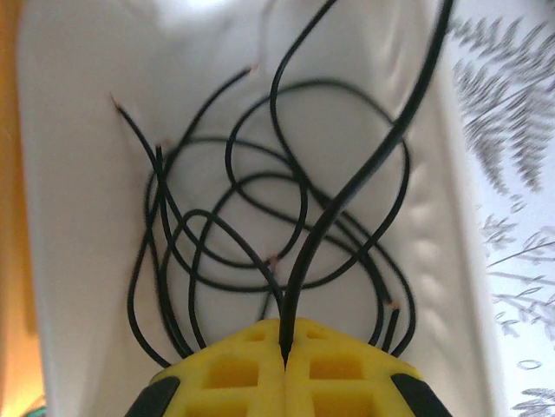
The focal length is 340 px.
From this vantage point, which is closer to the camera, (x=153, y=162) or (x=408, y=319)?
(x=408, y=319)

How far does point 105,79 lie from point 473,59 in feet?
0.58

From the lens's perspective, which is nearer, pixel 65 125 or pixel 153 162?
pixel 65 125

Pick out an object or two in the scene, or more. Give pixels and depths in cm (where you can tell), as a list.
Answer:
- white tray (78, 130): 15.4 cm
- black cable (397, 135)

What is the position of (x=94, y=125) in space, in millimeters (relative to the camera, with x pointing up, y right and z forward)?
(40, -90, 162)

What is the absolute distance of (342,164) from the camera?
0.17 meters

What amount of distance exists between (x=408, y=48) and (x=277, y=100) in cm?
6.5

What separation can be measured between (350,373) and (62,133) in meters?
0.15

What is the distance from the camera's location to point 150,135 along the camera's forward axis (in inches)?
7.43

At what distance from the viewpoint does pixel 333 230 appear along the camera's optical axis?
16.4cm

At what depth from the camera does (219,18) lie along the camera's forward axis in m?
0.18

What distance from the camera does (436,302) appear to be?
14.6 cm

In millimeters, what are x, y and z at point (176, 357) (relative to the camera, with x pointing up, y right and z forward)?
(-82, -57, 186)

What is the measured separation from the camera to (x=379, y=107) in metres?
0.16

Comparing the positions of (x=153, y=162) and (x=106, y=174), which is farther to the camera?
(x=153, y=162)

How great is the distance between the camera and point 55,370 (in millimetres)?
134

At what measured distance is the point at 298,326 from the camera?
86 mm

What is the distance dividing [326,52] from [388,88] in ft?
0.12
